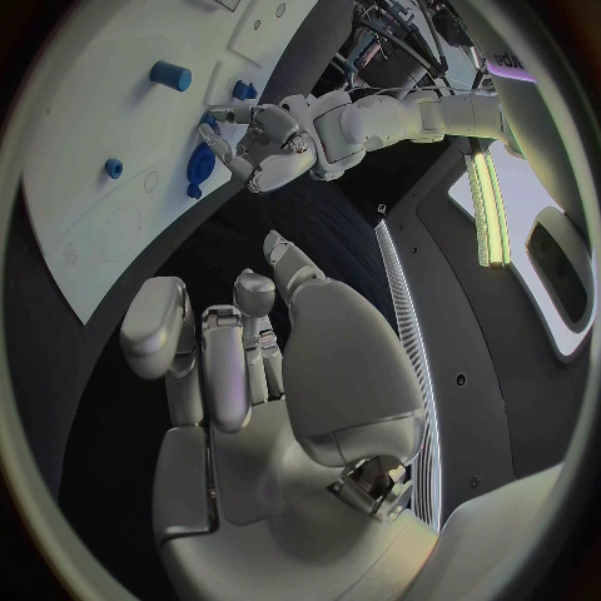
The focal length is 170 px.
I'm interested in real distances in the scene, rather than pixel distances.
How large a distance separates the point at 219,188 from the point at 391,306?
6.113ft

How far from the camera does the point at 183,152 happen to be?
0.167 m

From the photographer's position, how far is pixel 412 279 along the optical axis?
164.8 cm

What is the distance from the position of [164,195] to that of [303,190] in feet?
5.414

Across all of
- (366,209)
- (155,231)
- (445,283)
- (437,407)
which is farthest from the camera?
(366,209)

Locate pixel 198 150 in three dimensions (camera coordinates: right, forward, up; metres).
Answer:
(-0.147, 0.191, 0.181)

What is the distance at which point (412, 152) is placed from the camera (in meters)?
1.905

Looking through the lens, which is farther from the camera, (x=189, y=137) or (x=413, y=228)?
(x=413, y=228)

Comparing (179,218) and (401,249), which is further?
(401,249)

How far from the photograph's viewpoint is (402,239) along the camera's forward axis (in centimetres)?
201.7

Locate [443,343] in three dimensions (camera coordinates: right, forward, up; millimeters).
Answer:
(1262, 1100, -295)

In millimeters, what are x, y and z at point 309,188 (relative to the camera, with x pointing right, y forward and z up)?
(152, 1727, 1004)

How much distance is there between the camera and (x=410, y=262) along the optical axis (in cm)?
177.0

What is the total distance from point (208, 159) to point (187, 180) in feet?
0.147

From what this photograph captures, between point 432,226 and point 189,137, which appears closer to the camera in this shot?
point 189,137

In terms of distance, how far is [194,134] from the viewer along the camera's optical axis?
0.166 metres

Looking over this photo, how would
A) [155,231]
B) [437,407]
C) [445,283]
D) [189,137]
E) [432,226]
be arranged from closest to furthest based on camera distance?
1. [189,137]
2. [155,231]
3. [437,407]
4. [445,283]
5. [432,226]

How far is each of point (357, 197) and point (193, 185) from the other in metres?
3.064

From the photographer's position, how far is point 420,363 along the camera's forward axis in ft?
3.930

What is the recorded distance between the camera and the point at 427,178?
194.0 cm

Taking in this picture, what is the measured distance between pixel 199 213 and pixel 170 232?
3.95 inches

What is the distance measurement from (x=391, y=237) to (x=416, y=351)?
152.3 cm

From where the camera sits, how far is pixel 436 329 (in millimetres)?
1210
